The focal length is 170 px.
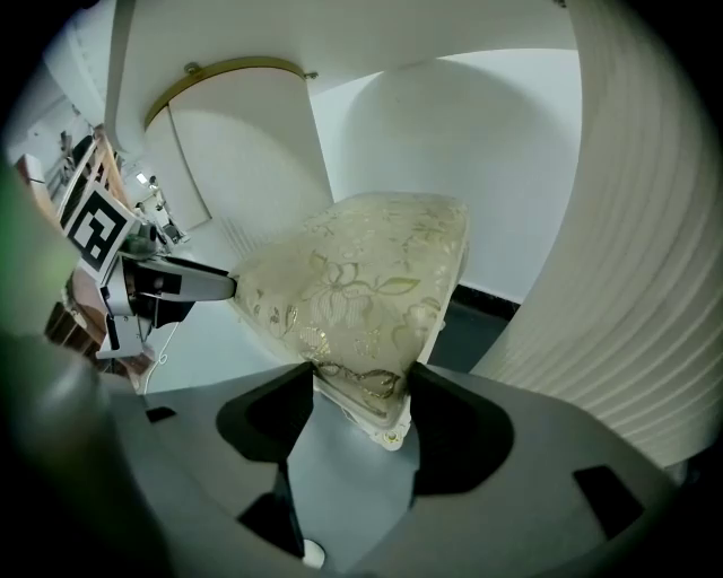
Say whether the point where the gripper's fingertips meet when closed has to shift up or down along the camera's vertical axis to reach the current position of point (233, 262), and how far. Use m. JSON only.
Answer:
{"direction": "up", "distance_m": 0.101}

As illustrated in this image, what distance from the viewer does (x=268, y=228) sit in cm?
28.9

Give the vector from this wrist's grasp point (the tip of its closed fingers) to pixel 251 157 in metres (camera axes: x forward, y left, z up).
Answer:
(0.105, 0.176, 0.265)

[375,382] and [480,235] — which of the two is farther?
[480,235]

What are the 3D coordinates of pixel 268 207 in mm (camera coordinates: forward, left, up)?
(273, 172, 145)

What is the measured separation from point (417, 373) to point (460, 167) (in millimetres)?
485

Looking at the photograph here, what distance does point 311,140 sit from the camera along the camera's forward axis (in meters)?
0.295

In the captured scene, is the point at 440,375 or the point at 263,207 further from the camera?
the point at 263,207

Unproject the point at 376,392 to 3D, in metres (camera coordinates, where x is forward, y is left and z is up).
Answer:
(0.083, -0.008, -0.057)

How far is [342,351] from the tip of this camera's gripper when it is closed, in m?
0.020

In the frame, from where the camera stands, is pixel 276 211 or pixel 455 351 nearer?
pixel 276 211

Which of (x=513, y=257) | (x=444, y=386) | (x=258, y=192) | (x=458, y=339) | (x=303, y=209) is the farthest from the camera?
(x=458, y=339)

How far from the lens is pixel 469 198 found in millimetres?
377

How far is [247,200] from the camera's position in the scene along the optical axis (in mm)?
246

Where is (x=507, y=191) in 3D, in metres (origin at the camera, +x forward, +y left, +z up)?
(0.305, -0.348, 0.228)

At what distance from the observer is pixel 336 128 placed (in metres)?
0.446

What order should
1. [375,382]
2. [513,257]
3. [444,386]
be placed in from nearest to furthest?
[444,386] → [375,382] → [513,257]

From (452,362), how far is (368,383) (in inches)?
18.06

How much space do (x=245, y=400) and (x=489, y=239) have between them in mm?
562

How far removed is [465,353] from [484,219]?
38.4 centimetres

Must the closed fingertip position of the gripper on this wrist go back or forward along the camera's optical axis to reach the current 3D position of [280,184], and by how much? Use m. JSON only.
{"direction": "forward", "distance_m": 0.165}

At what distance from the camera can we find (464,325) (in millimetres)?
502

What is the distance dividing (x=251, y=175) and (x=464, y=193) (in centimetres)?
48.3

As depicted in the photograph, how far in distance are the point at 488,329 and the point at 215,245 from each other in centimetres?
76.4

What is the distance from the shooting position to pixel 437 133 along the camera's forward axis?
0.320 meters

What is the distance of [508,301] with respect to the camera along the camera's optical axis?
461 millimetres

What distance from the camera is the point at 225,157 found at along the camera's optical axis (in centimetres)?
18.7
